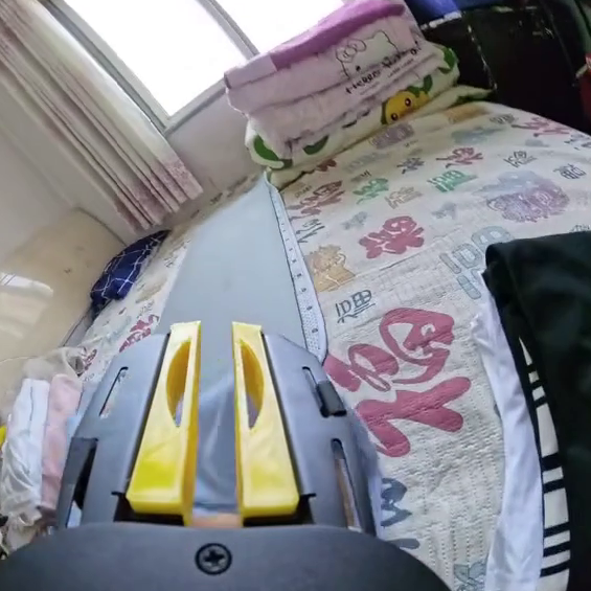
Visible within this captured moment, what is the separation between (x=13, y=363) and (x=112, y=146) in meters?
1.713

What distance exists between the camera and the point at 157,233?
225.3cm

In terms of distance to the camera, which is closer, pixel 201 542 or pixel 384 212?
pixel 201 542

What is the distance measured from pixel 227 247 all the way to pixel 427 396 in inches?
39.74

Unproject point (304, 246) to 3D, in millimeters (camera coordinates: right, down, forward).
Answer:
(32, -152, 927)

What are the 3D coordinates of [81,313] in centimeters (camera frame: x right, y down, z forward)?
(-148.1, 9.2, 168.6)

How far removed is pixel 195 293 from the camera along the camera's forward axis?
3.456ft

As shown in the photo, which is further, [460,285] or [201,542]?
[460,285]

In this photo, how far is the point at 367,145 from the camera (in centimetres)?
128.5

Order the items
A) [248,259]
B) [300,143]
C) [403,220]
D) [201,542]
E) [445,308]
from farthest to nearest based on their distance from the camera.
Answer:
[300,143]
[248,259]
[403,220]
[445,308]
[201,542]

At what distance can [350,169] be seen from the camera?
120.5cm

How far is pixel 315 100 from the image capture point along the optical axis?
4.016 ft

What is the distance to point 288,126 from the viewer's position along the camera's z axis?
1.244m

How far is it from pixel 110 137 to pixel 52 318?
1400 mm

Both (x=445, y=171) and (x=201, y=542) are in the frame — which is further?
(x=445, y=171)

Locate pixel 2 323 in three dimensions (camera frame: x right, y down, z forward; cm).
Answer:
(-170.7, 11.6, 115.4)

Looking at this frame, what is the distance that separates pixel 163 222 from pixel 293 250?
70.58 inches

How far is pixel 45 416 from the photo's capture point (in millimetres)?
597

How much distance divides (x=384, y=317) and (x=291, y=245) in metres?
0.473

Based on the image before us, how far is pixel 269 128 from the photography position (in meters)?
1.271

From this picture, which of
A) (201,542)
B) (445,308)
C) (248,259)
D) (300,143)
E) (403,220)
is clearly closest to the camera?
(201,542)

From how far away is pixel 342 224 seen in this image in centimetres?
90.8

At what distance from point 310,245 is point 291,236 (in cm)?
12.2
